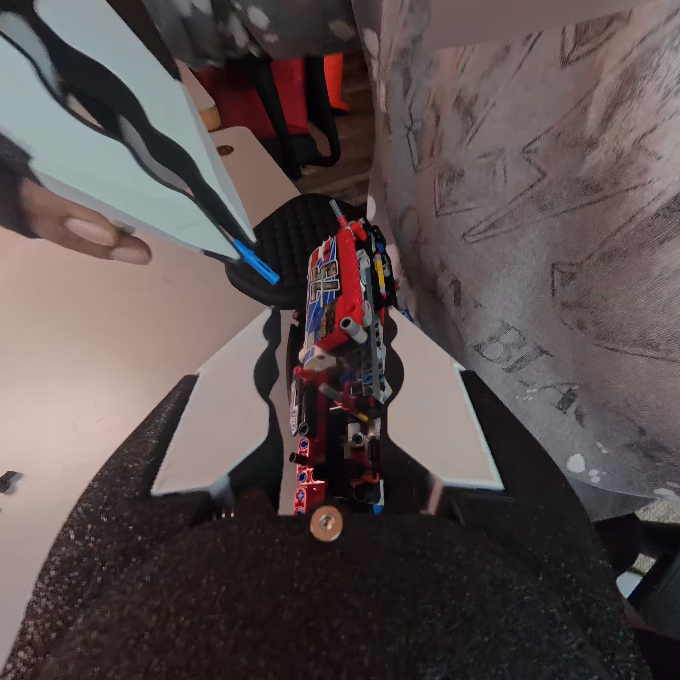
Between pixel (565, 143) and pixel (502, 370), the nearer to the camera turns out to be pixel (565, 143).
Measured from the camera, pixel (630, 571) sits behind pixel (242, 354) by 6.2 inches.
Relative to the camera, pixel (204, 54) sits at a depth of 10.3 inches.
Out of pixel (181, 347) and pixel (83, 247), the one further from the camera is pixel (181, 347).
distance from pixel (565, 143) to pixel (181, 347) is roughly 12.5 inches
